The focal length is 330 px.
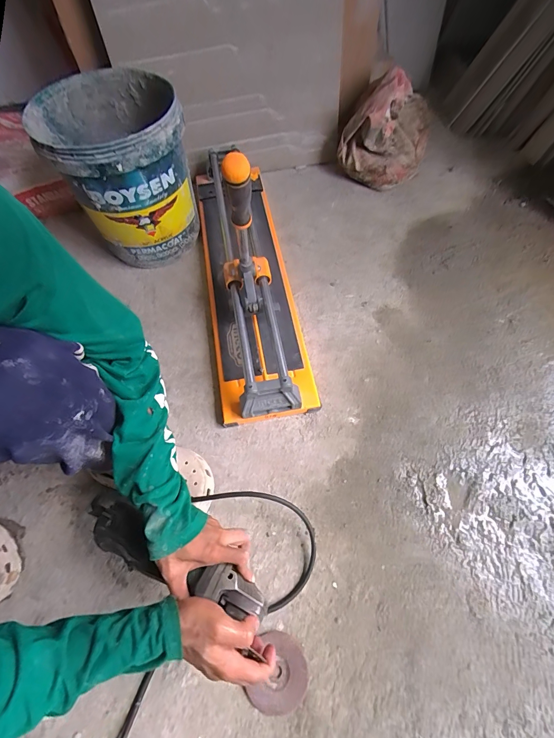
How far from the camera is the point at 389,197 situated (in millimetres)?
1011

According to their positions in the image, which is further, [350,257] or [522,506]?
[350,257]

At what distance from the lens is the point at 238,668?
354 millimetres

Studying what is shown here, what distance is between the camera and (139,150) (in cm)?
61.8

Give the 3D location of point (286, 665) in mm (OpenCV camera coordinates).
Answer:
(14, 456, 504)

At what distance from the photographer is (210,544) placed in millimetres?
412

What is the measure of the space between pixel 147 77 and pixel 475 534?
111.5 cm

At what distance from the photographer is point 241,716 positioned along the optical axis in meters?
0.485

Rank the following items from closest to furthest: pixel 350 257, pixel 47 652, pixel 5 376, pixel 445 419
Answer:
1. pixel 5 376
2. pixel 47 652
3. pixel 445 419
4. pixel 350 257

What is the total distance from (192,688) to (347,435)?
0.479 metres

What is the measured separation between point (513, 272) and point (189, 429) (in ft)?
3.028

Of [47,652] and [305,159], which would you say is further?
[305,159]

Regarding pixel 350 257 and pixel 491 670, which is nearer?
pixel 491 670

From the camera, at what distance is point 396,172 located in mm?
980

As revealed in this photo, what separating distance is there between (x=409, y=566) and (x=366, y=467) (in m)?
0.175

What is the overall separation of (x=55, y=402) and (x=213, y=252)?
2.254 feet

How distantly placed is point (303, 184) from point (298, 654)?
1.133 meters

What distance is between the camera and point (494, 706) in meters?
0.486

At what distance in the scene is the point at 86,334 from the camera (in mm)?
338

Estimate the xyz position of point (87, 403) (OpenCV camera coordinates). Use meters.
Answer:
(-0.176, 0.032, 0.306)

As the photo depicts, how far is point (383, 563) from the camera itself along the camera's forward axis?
571 millimetres

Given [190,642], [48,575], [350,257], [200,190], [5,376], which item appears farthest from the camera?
[200,190]

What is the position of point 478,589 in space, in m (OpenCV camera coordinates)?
(0.337, 0.369, 0.553)
